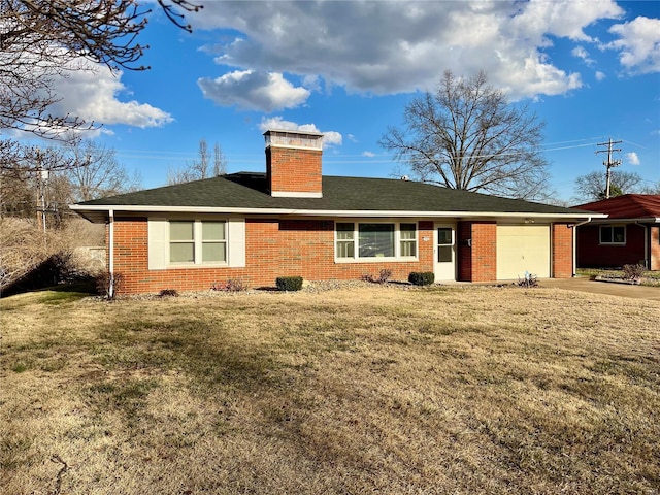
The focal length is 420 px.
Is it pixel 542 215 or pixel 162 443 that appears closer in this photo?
pixel 162 443

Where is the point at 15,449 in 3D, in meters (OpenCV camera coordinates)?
(-2.36, 1.52, 3.16)

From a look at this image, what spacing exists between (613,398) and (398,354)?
240cm

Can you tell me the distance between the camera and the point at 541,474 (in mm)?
2887

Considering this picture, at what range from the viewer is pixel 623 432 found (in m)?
3.48

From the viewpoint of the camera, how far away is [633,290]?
40.2ft

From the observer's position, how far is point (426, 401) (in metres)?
4.08

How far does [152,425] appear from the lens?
11.8 feet

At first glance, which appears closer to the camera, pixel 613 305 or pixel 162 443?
pixel 162 443

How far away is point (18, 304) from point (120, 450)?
9478 millimetres

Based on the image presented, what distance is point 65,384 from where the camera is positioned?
4523 millimetres

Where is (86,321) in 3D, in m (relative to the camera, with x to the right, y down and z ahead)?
(-4.59, 1.39, 7.91)

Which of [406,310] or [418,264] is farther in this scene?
[418,264]

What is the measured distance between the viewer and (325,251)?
529 inches

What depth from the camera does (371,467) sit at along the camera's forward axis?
117 inches

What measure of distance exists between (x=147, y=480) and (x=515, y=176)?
3555 cm

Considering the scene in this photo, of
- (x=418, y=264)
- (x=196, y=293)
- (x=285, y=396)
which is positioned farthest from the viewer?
(x=418, y=264)

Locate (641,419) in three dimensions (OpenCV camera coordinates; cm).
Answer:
(276, 152, 372)

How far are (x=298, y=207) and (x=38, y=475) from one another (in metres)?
10.2

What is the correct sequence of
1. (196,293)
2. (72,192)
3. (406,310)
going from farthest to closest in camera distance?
(72,192), (196,293), (406,310)

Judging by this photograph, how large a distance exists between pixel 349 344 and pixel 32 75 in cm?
608

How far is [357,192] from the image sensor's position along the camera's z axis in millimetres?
15461

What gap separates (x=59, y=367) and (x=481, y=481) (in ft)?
15.9
